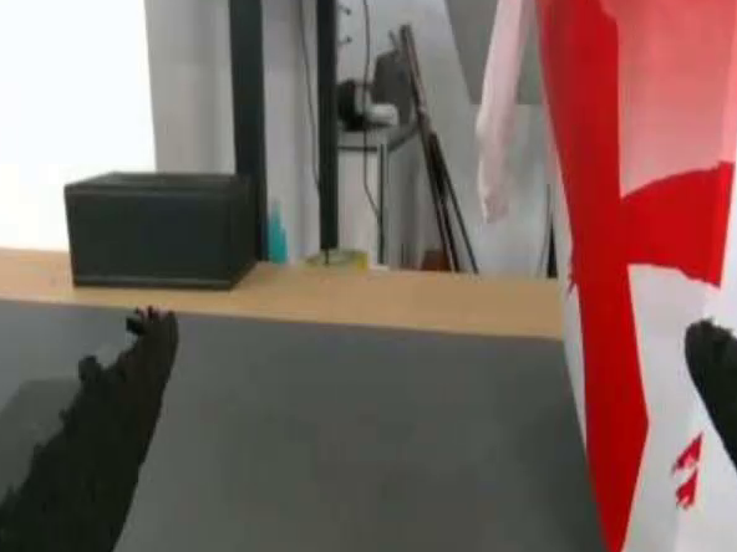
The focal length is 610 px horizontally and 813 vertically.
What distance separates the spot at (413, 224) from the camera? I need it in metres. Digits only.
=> 2.952
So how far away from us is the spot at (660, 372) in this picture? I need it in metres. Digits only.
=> 0.225
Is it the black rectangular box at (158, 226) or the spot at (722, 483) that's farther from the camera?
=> black rectangular box at (158, 226)
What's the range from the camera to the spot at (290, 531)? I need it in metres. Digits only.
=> 0.353
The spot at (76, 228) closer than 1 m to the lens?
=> yes
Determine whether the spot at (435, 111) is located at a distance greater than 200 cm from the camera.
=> yes
